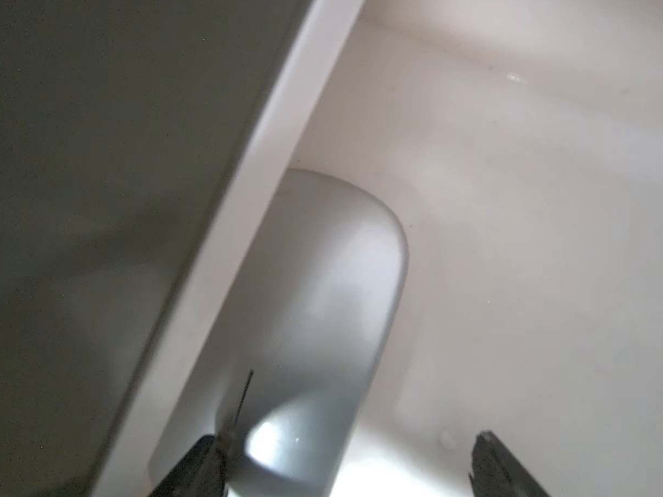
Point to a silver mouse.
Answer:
[316, 324]

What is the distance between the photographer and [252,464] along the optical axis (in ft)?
0.35

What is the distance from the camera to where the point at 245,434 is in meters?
0.11

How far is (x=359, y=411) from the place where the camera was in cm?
10.9

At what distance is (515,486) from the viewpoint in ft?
0.23

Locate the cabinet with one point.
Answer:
[15,154]

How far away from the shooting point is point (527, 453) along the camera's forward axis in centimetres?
13.8

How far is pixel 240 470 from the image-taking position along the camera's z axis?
107 mm

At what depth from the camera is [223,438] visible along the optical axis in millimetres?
103
